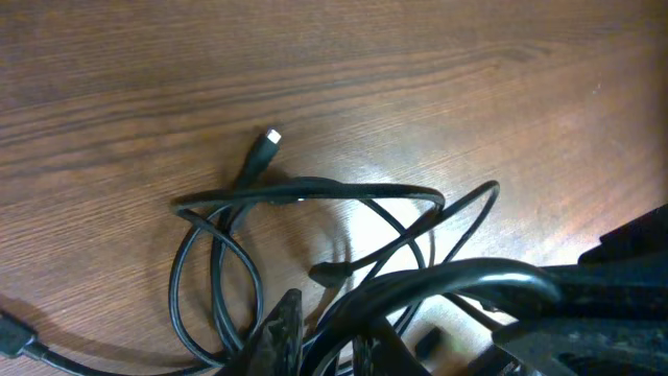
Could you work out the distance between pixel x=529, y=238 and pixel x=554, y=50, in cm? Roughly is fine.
22 centimeters
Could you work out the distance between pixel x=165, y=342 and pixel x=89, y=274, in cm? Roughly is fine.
6 centimeters
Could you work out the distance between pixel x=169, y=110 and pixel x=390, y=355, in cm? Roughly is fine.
20 centimeters
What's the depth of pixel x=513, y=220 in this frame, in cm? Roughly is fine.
39 centimeters
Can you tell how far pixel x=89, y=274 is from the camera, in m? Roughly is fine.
0.19 meters
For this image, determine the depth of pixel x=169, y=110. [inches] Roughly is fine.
8 inches
